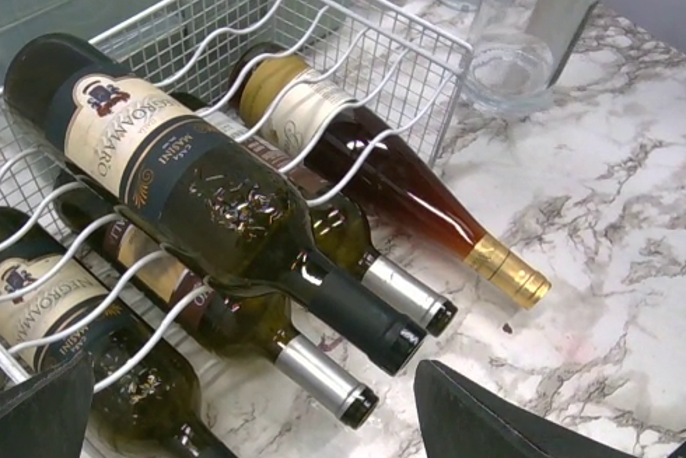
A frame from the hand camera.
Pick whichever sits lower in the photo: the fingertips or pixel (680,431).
pixel (680,431)

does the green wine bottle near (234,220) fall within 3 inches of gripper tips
nope

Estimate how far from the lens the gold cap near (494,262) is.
approx. 16.7 inches

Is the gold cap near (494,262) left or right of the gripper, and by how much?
6.9 inches to the right

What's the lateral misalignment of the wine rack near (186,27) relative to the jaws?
2.6 inches to the left

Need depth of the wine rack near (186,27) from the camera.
approx. 17.2 inches

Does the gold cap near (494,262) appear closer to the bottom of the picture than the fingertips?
nope

